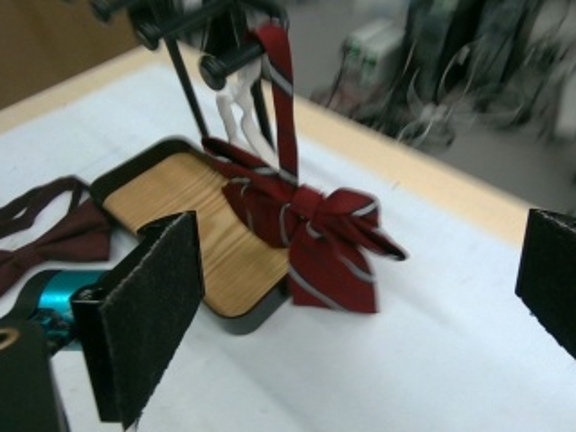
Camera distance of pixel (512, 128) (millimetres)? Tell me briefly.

Along the camera's viewing axis, pixel (512, 128) is 1377 millimetres out.

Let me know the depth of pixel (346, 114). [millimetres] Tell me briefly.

Pixel (346, 114) sits 1529 millimetres from the camera.

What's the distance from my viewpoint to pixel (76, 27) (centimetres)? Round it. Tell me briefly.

Relative to the camera, pixel (76, 27) sits at a depth of 165 centimetres.

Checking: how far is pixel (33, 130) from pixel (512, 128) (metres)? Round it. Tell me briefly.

The segment joining pixel (33, 130) and pixel (512, 128) has a length of 1.46 metres.

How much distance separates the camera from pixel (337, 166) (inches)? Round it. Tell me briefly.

Looking through the camera, pixel (337, 166) is about 15 inches away.

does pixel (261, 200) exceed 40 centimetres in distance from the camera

no

